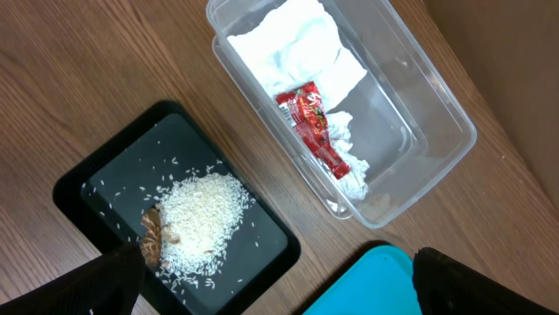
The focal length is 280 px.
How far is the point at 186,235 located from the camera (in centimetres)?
38.1

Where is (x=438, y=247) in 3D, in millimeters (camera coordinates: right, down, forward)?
(252, 141, 450)

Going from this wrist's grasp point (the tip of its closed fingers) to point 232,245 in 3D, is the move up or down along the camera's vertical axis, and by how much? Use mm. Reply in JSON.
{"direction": "down", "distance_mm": 86}

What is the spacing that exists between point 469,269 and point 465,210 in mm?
462

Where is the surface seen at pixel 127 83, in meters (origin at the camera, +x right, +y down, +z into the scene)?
(-0.206, -0.101, 0.378)

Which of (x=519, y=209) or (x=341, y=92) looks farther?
(x=519, y=209)

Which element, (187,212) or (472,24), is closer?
(187,212)

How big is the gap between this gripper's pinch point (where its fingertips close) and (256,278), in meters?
0.33

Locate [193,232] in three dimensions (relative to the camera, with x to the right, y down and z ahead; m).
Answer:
(-0.119, 0.100, 0.383)

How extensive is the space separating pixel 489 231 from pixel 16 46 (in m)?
0.74

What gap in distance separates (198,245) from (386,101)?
1.139ft

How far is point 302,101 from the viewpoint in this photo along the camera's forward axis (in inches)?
14.96

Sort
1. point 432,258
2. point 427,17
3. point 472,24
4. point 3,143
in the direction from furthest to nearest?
1. point 427,17
2. point 472,24
3. point 3,143
4. point 432,258

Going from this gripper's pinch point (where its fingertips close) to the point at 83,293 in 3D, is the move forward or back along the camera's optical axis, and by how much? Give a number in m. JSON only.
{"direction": "back", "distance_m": 0.028}

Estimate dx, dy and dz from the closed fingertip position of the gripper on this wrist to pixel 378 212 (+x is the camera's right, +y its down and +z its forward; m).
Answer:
(0.123, 0.033, 0.258)

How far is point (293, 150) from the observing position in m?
0.41

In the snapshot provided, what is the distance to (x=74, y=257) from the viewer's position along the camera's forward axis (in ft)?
1.19

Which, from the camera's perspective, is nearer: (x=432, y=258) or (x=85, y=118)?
(x=432, y=258)

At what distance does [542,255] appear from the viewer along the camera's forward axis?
0.48 metres

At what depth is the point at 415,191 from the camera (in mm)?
336

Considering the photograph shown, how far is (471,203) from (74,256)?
0.59 meters

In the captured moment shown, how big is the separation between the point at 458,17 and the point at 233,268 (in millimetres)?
497

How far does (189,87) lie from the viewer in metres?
0.39

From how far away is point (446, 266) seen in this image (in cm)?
7.8

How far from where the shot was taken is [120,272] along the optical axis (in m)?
0.08

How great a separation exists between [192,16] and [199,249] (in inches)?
12.75

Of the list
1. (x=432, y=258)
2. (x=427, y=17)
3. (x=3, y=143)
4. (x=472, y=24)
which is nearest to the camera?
(x=432, y=258)
